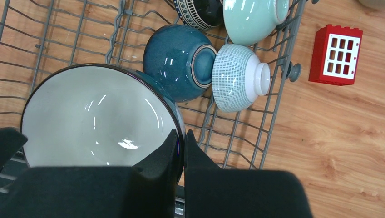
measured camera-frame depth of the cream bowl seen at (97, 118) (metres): 0.164
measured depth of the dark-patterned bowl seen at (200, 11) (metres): 0.286
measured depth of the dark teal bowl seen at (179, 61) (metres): 0.256
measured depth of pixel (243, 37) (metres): 0.300
